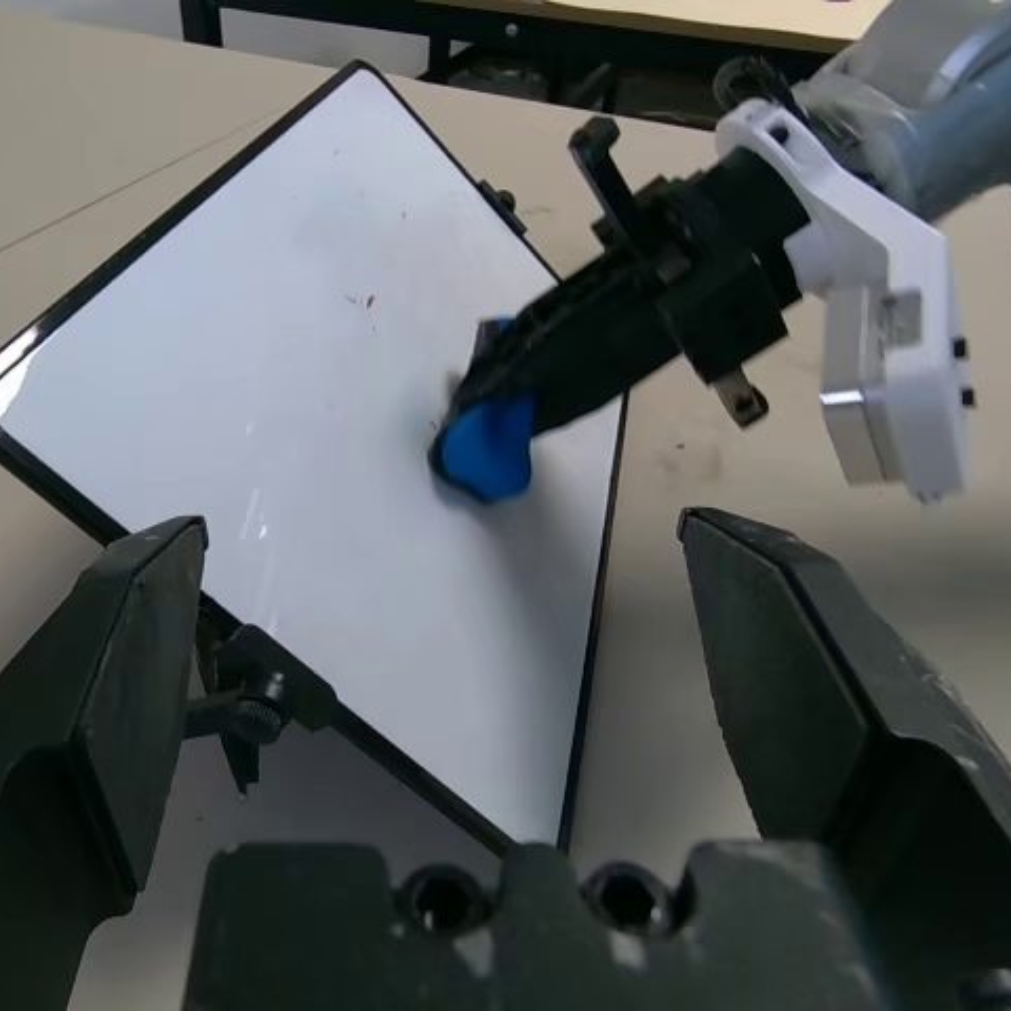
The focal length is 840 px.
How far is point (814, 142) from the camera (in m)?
0.240
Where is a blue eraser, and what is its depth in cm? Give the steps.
Location: (481, 453)
Endpoints: (483, 403), (483, 498)
Size in pixels = 498 - 403 = 95 px
Actual size ≈ 3.3 cm
Distance = focal length * actual size / size in pixels = 840 * 3.3 / 95 = 29.2 cm
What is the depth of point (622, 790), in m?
0.263
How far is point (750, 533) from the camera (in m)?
0.105
